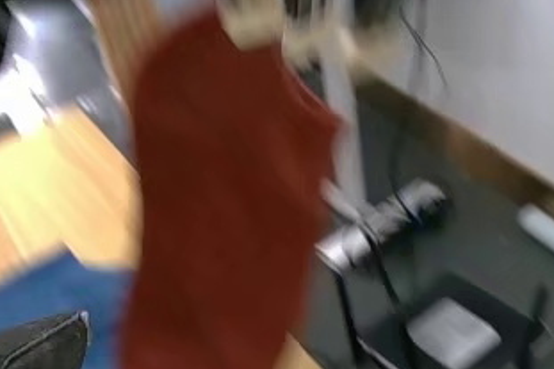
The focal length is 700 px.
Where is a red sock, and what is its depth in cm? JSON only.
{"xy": [232, 136], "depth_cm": 25.9}
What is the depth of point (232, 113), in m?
0.253
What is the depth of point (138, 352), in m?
0.313
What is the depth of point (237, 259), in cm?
29.1
